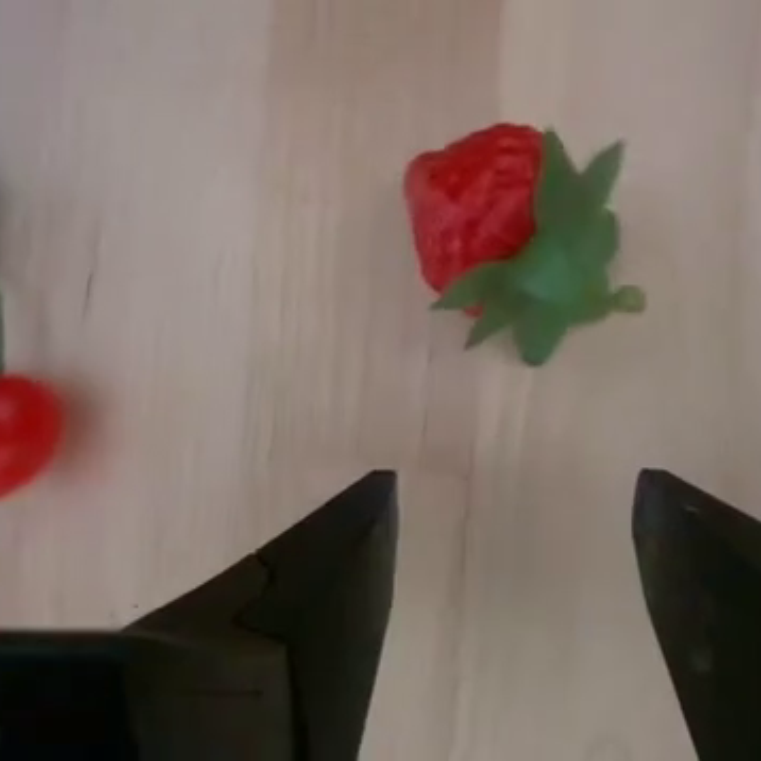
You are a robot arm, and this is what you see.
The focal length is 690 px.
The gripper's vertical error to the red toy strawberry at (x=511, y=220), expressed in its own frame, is 4 cm up.
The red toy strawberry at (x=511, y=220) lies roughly 4 cm from the fingertips.
